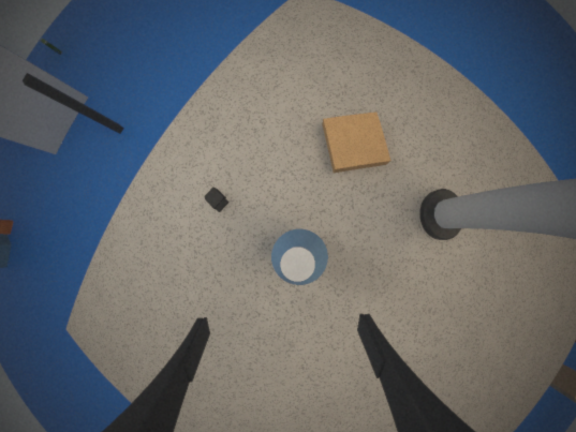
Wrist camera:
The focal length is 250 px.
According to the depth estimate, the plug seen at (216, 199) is 41.4 cm from the camera.
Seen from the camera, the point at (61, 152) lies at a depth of 133.8 cm.
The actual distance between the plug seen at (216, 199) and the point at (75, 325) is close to 53.5 cm.
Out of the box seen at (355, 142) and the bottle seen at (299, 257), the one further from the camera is the box.
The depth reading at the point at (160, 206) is 43.5 cm.
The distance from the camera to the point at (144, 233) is 43.5 cm.
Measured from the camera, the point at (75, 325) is 43.9 cm away.
